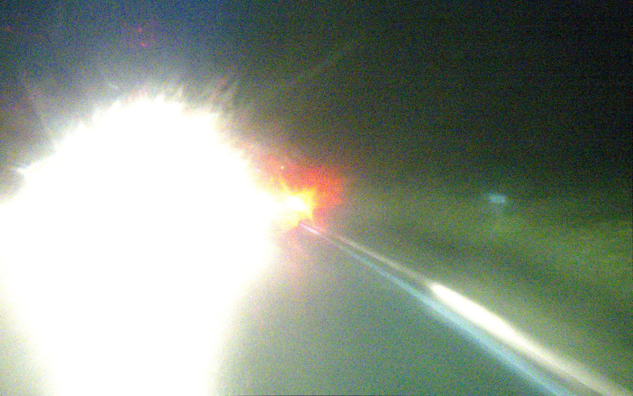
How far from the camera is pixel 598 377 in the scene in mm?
8185

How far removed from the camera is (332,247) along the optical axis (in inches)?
912

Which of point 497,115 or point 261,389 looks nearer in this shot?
point 261,389

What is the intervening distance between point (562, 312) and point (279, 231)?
42.4 ft

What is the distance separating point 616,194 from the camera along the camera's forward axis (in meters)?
22.6

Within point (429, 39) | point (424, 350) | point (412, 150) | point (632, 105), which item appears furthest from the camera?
point (412, 150)

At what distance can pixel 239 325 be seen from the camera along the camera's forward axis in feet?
37.3

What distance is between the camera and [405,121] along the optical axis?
46.7m

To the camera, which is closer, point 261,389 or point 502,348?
point 261,389

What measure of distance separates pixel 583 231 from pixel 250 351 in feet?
26.6

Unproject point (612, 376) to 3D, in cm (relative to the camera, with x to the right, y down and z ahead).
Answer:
(215, 131, 817)

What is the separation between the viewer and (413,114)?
4656 centimetres

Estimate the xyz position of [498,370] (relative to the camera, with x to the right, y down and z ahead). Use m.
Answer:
(1.50, 1.42, 9.16)

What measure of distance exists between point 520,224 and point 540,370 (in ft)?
40.0

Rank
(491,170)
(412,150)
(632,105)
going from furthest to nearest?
1. (412,150)
2. (491,170)
3. (632,105)

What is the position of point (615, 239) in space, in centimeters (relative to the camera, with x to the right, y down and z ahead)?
(404, 61, 1520)

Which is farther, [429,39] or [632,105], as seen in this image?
[429,39]

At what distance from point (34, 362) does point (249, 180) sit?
14.2 meters

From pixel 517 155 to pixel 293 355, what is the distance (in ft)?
82.1

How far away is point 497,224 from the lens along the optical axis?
2228 cm

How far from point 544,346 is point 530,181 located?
19.9 metres

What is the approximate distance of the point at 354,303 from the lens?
13739 millimetres

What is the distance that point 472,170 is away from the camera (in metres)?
34.5
